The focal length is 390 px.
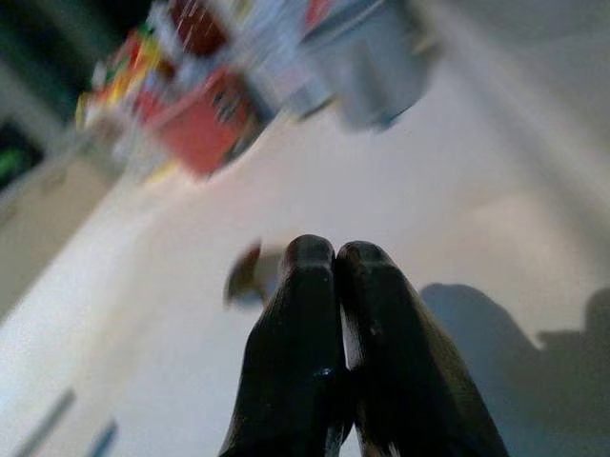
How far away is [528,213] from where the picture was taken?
15.6cm

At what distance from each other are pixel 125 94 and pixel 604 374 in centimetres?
54.8

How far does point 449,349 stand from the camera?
65mm

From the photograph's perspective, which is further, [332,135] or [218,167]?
[218,167]

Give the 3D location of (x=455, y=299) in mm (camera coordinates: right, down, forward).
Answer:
(59, 29, 150)

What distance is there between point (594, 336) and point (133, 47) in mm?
582

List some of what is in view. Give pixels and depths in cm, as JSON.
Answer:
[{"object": "grey mug", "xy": [368, 57], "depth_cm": 26.4}, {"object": "red bowl", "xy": [199, 123], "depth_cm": 39.8}]

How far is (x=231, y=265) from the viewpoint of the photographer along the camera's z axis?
264 mm

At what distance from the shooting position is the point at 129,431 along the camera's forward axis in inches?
7.73

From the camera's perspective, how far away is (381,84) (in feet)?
0.906

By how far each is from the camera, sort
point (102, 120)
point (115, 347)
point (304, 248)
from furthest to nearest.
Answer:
point (102, 120) > point (115, 347) > point (304, 248)

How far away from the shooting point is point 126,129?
1.724ft

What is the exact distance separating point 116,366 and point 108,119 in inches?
15.12

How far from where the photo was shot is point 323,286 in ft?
0.240

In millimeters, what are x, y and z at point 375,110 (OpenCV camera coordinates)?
(53, -85, 288)

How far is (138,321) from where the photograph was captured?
10.97 inches

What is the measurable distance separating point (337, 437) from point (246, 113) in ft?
1.345

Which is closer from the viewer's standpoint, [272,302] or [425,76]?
[272,302]
